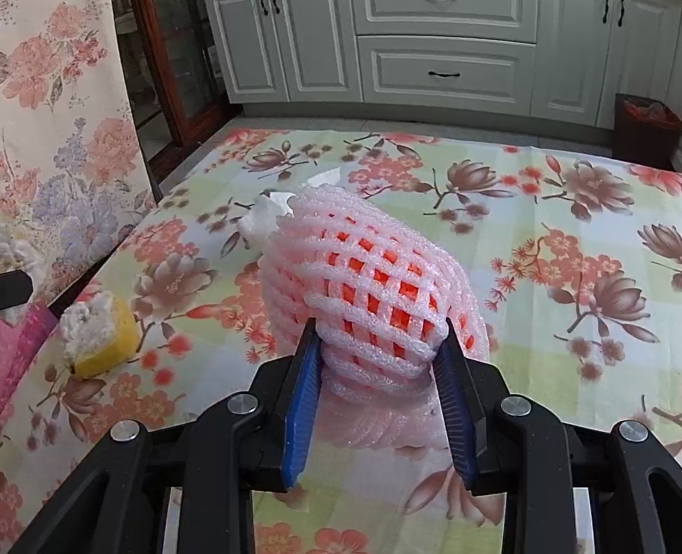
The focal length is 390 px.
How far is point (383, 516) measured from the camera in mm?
173

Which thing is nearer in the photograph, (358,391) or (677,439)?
(358,391)

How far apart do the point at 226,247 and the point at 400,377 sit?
0.261 meters

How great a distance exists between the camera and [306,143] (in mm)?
427

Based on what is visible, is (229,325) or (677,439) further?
(229,325)

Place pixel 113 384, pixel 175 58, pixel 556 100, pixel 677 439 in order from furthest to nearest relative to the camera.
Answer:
pixel 175 58 → pixel 556 100 → pixel 113 384 → pixel 677 439

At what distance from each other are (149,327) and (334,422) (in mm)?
215

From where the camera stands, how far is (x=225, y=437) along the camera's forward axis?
70mm

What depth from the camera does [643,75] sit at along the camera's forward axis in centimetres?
102.9

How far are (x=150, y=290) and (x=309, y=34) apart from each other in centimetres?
156.0

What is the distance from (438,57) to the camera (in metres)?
1.351

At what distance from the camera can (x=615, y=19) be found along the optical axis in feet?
3.058

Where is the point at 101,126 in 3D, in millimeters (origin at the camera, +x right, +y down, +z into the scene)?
(-428, -247, 564)

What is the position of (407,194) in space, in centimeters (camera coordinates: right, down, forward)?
(5.9, -7.3, 34.0)

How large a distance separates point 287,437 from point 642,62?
1.677 metres

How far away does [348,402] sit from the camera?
0.379ft

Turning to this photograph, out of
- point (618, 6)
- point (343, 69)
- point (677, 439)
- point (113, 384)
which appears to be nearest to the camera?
point (677, 439)

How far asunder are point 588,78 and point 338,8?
104.8 cm

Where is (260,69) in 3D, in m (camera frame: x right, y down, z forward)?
(-0.410, -0.982, 1.684)

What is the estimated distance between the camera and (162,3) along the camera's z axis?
59.13 inches

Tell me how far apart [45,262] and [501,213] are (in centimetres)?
64.9

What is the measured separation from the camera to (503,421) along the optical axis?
71mm

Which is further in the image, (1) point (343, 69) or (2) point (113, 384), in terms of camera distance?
(1) point (343, 69)
